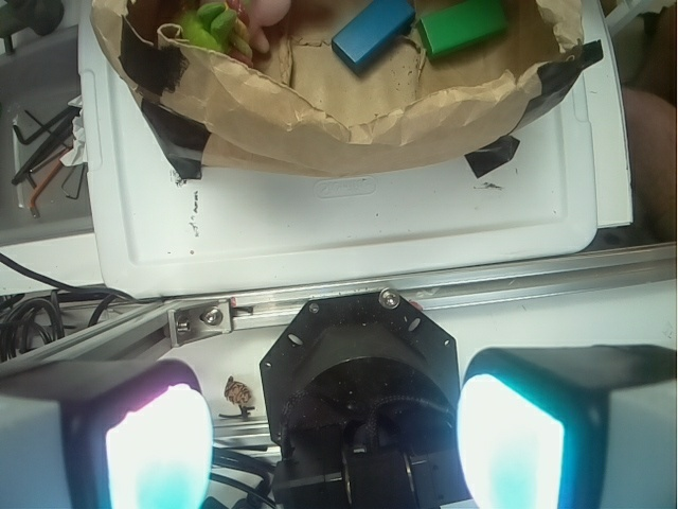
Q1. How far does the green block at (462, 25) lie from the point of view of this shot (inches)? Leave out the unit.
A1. 10.2

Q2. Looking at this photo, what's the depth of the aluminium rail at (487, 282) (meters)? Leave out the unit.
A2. 0.278

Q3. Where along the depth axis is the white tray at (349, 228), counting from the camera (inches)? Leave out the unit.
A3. 11.1

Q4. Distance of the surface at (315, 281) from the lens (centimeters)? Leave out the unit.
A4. 28.3

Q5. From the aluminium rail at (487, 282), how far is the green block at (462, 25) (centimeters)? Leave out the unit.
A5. 20.3

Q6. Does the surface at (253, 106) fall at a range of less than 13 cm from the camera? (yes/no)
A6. No.

